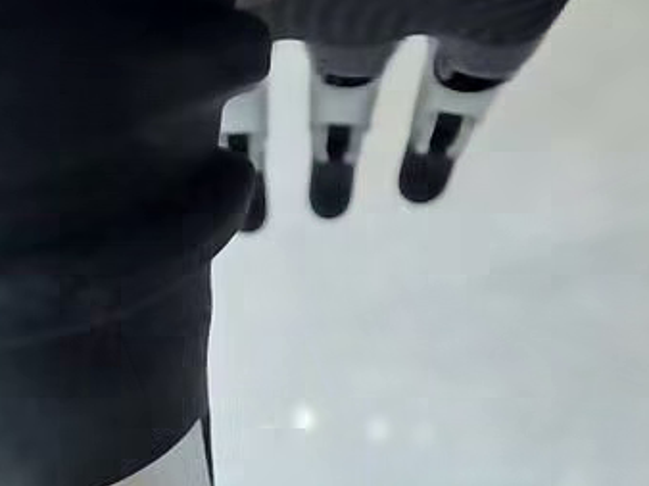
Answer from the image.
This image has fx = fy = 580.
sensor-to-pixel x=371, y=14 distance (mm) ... 88
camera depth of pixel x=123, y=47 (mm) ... 53
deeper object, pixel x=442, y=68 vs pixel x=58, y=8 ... pixel x=442, y=68
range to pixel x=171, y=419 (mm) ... 81
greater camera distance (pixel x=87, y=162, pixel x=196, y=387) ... pixel x=196, y=387
